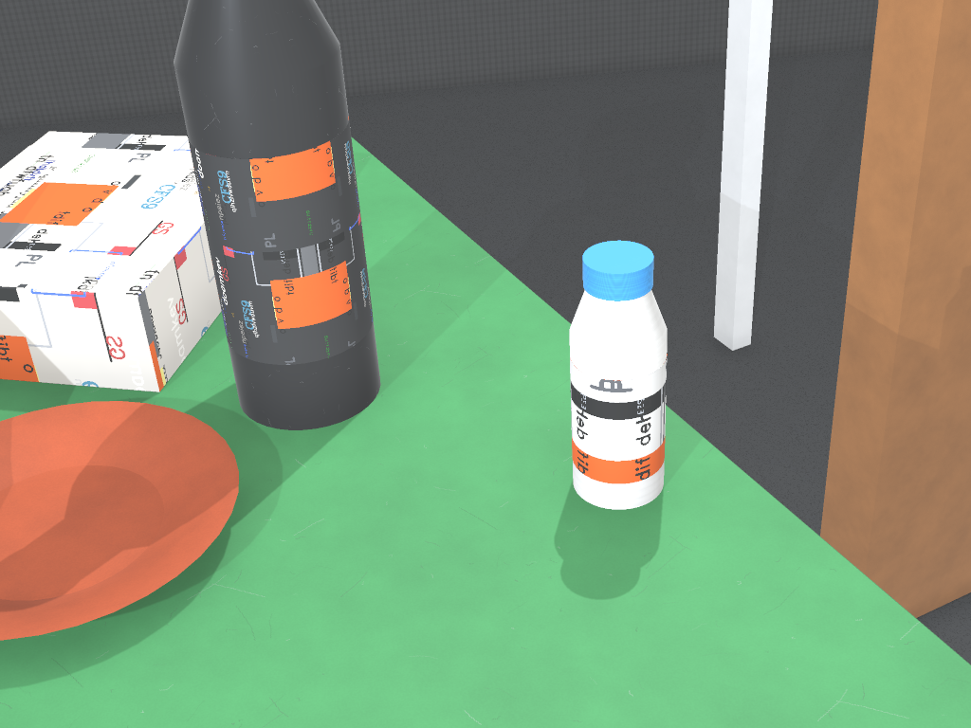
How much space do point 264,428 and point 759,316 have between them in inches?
74.80

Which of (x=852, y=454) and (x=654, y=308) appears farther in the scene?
(x=852, y=454)

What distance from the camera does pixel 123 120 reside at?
349.1 centimetres

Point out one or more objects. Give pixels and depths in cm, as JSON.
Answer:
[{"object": "bottle", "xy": [618, 379], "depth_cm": 55.2}]

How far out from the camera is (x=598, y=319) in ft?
1.787

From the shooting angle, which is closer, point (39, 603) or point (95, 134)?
point (39, 603)

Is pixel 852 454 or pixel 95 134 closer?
pixel 95 134

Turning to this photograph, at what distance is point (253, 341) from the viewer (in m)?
0.634

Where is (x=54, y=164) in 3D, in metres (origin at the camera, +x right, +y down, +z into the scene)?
(-0.273, -0.126, 0.814)

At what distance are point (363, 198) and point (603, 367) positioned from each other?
381mm

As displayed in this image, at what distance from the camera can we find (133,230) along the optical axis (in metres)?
0.727

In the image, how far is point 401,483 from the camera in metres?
0.616

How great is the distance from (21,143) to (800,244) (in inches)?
80.36

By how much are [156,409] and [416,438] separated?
0.132 m

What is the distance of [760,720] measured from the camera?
482mm

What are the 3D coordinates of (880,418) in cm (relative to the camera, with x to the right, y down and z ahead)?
(46.8, 6.5, 152.2)

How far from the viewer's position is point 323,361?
0.640m

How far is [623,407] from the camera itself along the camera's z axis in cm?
55.9
